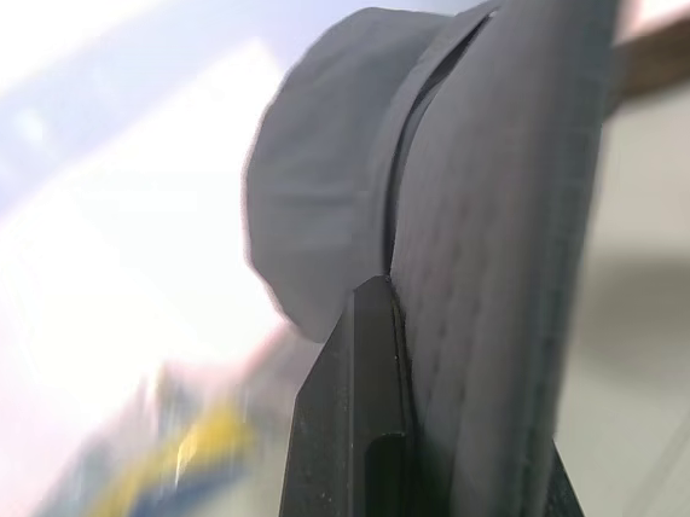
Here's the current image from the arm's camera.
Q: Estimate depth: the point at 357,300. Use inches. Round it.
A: 3 inches
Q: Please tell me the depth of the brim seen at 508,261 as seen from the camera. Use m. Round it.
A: 0.06 metres
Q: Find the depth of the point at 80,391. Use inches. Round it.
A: 25 inches
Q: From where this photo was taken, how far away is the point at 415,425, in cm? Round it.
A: 6 centimetres
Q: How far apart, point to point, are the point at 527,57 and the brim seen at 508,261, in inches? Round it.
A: 1 inch
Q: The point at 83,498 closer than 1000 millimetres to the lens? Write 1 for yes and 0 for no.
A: 1
